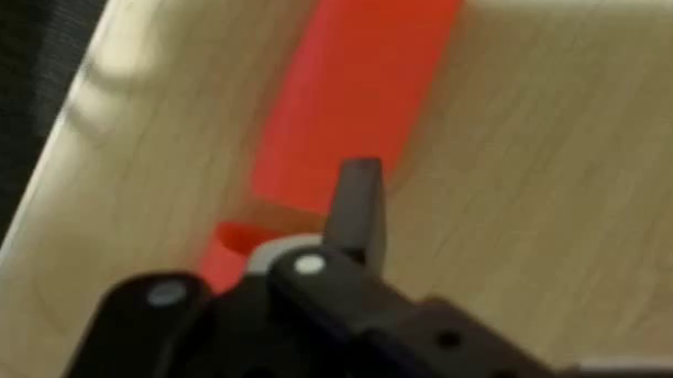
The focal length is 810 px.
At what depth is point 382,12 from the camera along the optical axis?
9.26 inches

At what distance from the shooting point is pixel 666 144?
0.276 meters

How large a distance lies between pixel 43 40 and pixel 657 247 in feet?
3.169

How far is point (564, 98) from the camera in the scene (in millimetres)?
266

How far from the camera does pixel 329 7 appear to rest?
0.238m

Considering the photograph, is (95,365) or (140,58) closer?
(95,365)

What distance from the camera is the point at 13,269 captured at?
11.61 inches

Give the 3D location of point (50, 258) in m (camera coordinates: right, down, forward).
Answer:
(-0.095, 0.023, 0.293)

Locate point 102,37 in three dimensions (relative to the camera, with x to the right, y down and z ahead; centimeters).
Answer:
(-7.0, -4.6, 25.3)

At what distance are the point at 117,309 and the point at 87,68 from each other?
16.4cm

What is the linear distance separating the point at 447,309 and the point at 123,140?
0.634ft

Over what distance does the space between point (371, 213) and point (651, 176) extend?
184mm

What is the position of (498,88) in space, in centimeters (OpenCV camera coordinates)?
(5.4, -3.3, 26.4)

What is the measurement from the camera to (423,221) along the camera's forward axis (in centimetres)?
29.0

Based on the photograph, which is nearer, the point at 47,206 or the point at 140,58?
the point at 140,58

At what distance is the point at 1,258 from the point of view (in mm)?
293

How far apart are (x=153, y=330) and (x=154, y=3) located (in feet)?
0.536

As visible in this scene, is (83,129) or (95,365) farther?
(83,129)

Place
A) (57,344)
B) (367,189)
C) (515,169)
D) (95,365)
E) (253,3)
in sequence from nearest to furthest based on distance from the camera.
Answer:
(95,365), (367,189), (253,3), (515,169), (57,344)

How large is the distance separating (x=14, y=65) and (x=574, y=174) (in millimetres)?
984

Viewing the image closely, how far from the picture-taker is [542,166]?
0.917ft

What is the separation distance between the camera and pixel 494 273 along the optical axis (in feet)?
0.992

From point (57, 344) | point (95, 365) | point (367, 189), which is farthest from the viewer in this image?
point (57, 344)
